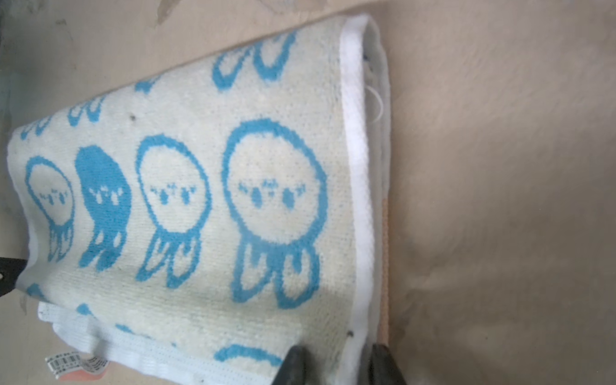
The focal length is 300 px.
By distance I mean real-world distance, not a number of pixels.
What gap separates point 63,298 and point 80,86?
0.438ft

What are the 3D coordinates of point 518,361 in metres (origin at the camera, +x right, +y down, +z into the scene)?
(0.062, 0.047, 0.084)

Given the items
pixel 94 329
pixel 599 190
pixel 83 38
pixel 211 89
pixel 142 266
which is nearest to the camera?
pixel 599 190

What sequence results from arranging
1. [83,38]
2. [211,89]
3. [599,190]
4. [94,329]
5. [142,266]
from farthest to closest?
[83,38] > [94,329] > [142,266] > [211,89] > [599,190]

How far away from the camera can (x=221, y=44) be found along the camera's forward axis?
151mm

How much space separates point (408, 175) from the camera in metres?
0.10

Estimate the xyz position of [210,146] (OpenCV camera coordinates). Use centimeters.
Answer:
(-3.7, -1.7, 12.5)

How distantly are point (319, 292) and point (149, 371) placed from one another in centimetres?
13.1

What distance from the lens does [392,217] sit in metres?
0.10

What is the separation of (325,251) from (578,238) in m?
0.07

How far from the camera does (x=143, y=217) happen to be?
159 mm

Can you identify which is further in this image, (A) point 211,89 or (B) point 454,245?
(A) point 211,89

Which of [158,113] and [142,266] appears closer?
[158,113]

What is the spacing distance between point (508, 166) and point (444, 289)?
0.135 feet

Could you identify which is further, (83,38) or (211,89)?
(83,38)

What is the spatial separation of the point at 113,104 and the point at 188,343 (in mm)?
109

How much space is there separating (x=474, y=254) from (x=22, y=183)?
0.28 m

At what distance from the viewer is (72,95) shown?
0.24m

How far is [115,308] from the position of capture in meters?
0.16

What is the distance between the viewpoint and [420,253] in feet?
0.33

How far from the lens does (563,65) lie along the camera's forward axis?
77mm

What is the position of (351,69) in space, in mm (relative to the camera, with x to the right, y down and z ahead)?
(13, -33, 87)

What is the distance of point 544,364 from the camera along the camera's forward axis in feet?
0.26
